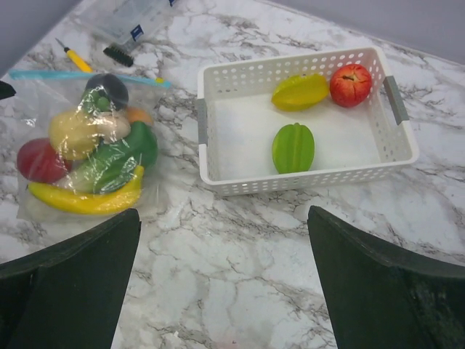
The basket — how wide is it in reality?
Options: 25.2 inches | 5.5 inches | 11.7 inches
11.7 inches
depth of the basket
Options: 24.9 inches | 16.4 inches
16.4 inches
